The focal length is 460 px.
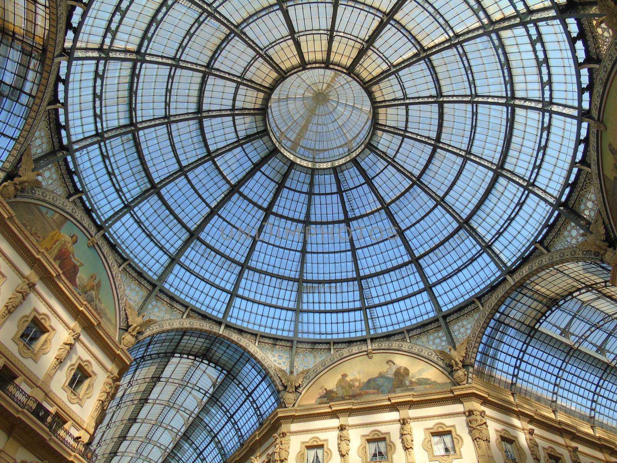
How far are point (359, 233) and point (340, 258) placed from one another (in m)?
2.77

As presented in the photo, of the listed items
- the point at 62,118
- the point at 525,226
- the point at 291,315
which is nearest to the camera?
the point at 62,118

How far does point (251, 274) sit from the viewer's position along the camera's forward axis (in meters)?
39.1

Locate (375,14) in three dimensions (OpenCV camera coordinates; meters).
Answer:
(4.21, -13.69, 29.22)

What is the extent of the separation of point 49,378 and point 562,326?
3584cm

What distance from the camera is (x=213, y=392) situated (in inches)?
1677

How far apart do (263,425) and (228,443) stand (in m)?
11.1

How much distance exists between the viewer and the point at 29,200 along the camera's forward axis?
25109 millimetres

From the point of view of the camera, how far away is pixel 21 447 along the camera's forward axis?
21.4 meters

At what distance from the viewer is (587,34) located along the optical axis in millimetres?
21047

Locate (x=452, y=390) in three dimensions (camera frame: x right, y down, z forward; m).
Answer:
(9.51, 10.48, 30.52)

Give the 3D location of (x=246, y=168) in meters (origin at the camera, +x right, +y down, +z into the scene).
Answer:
(-4.96, -5.05, 37.25)

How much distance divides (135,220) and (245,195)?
8785mm

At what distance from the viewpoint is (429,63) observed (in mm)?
30766

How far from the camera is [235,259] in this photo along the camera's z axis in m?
38.6

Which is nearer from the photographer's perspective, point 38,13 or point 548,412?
point 38,13

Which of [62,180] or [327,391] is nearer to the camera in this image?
[62,180]

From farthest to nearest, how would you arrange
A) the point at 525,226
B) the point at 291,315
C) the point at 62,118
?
the point at 291,315 > the point at 525,226 > the point at 62,118

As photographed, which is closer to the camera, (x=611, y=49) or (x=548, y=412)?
(x=611, y=49)

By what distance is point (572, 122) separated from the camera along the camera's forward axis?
1025 inches

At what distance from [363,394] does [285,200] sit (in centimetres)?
1641

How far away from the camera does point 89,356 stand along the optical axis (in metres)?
27.2

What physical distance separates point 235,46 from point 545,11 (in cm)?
1852
